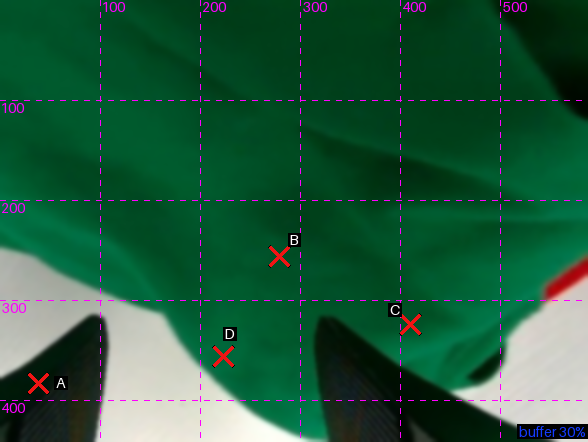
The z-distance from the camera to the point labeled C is 0.162 m.
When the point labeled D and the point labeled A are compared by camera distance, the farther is the point labeled D.
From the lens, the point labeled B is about 0.171 m away.
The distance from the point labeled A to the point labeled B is 0.086 m.
